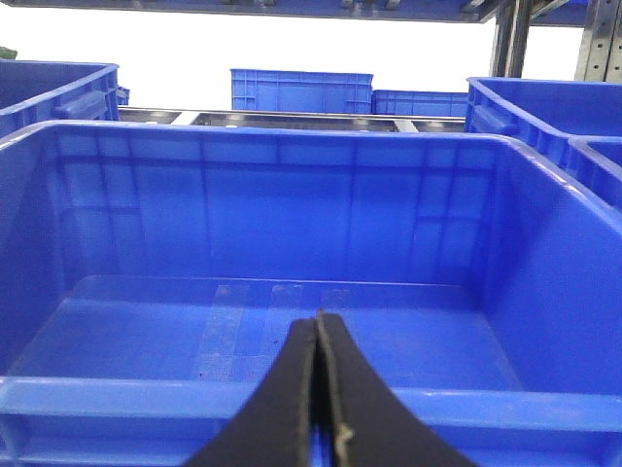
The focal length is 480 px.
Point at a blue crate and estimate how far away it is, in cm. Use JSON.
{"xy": [258, 89], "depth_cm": 146.2}
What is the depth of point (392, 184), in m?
0.446
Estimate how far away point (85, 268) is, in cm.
48.2
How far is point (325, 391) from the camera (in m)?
0.090
